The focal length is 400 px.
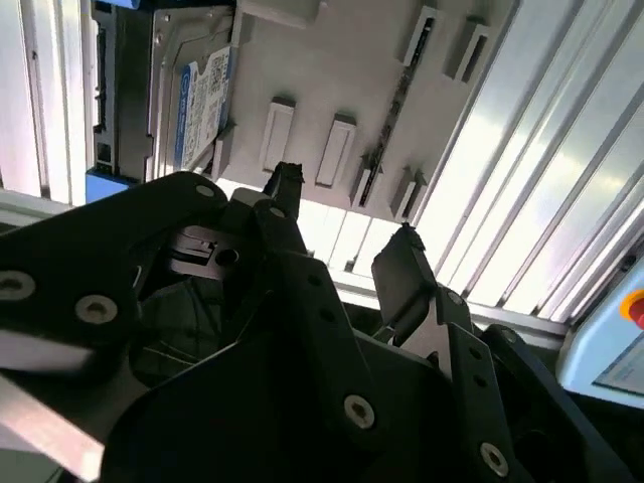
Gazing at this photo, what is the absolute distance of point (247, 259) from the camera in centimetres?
10.6

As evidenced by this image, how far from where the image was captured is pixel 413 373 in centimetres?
8.6

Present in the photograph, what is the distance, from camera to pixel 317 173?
1.049 ft

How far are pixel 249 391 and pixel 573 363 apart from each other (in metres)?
0.43

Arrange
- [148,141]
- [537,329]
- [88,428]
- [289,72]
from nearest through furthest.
[88,428] → [148,141] → [289,72] → [537,329]

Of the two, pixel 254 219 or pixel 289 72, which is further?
pixel 289 72

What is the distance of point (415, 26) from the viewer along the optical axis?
26.4 cm

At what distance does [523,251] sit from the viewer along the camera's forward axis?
0.36m

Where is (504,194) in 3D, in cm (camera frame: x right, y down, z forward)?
(15.6, -3.8, 33.5)

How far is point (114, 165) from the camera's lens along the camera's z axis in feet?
0.54

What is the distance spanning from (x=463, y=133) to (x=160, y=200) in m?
0.27

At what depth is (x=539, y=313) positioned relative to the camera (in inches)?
15.77

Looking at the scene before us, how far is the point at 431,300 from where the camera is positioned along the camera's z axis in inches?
4.73

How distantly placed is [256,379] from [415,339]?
0.06 m

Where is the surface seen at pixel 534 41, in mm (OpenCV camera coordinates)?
(149, -137, 274)

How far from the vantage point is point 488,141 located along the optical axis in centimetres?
31.2

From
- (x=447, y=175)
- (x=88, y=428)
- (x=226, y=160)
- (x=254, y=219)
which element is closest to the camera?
(x=88, y=428)

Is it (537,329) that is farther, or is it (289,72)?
(537,329)

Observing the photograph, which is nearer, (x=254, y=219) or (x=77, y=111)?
(x=254, y=219)

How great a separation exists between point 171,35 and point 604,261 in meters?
0.40

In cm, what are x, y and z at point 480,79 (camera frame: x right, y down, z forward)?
(11.6, -11.6, 28.8)

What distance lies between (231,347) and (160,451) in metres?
0.02

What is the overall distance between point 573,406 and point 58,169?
38.2cm
